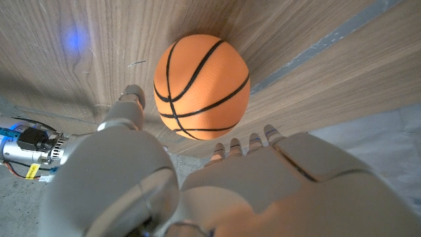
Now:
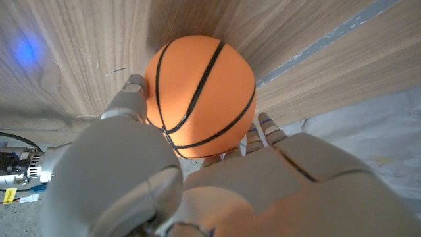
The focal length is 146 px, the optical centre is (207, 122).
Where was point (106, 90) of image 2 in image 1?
[126, 81]
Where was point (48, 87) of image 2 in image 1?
[79, 72]
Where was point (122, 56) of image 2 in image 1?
[144, 50]
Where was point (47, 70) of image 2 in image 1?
[82, 57]
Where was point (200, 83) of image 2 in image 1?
[202, 64]
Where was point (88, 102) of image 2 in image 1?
[108, 91]
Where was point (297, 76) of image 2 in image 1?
[292, 84]
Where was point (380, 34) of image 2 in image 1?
[359, 49]
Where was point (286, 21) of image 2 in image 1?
[277, 31]
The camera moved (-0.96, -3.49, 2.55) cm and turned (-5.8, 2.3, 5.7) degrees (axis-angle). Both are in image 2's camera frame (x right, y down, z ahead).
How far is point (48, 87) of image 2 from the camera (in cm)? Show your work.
In image 1: (79, 72)
Lens distortion: small, but non-square pixels can throw off triangulation
Depth ≈ 21.8 cm
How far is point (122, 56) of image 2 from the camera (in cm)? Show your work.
In image 1: (144, 50)
Lens distortion: small, but non-square pixels can throw off triangulation
Depth ≈ 16.8 cm
